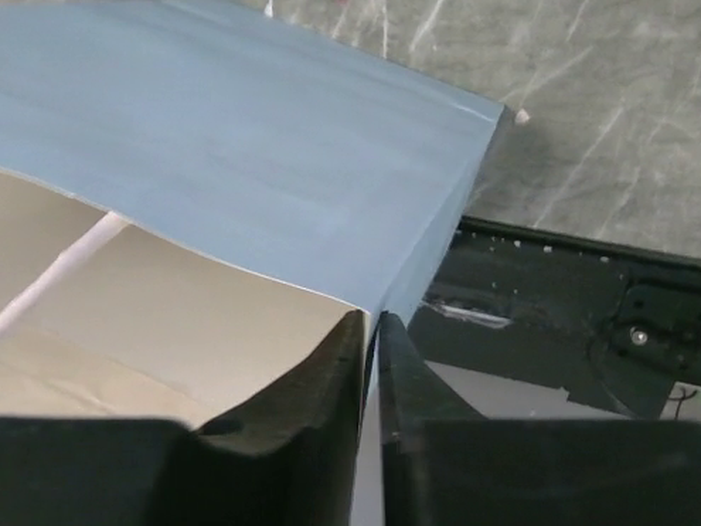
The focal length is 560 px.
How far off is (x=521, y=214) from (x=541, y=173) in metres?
0.031

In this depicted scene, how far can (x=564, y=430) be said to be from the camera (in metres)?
0.033

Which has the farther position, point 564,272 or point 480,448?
point 564,272

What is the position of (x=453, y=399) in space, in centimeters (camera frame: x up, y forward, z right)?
(-2.2, 8.9, 1.7)

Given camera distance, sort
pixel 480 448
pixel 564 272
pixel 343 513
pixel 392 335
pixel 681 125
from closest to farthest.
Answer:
1. pixel 480 448
2. pixel 343 513
3. pixel 392 335
4. pixel 681 125
5. pixel 564 272

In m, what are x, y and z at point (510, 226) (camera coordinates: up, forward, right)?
(0.025, 0.374, 0.110)

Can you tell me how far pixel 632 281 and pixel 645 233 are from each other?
3.5 cm

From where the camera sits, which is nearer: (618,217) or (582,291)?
(618,217)

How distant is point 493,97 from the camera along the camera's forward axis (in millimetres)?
341

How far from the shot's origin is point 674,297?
0.349 m

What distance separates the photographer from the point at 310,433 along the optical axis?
0.238 feet

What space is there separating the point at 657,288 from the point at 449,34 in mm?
212

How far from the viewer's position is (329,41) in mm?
357

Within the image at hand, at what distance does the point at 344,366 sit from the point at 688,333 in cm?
33.9

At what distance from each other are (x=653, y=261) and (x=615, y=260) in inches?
0.93

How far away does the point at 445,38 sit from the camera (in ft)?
1.105

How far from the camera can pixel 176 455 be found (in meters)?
0.036

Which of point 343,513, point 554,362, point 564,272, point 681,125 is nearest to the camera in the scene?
point 343,513

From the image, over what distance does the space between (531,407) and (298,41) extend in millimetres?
316

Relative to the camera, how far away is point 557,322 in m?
0.390

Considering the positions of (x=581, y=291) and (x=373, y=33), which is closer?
(x=373, y=33)

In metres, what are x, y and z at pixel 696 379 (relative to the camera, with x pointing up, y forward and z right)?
(-0.080, 0.367, 0.239)

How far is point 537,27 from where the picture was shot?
0.315 metres
